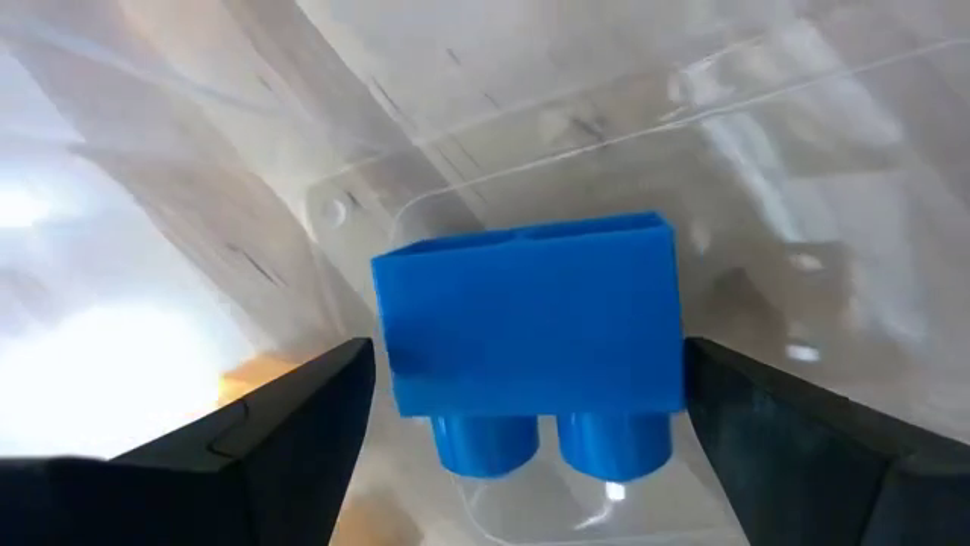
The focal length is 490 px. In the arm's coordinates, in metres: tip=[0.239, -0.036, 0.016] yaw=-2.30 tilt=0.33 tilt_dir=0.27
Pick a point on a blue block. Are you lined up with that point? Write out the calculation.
Blue block: at (526, 334)
Spot straight below the gripper: (533, 362)
Error right in the picture ~ 0.001 m
Error up in the picture ~ 0.011 m
Picture right, in the arm's axes = (cos(yaw), sin(yaw)) = (cos(-2.30), sin(-2.30)) = (-0.666, -0.746)
Picture up, in the arm's axes = (-sin(yaw), cos(yaw)) = (0.746, -0.666)
Move = error right * picture right + error up * picture up = 0.001 * (-0.666, -0.746) + 0.011 * (0.746, -0.666) = (0.008, -0.008) m
Goal = tip + move = (0.239, -0.036) + (0.008, -0.008) = (0.247, -0.044) m
Distance to move = sqrt(0.008**2 + (-0.008)**2) = 0.011 m
Lined up (within 0.02 m)? 0.011 < 0.02, so yes
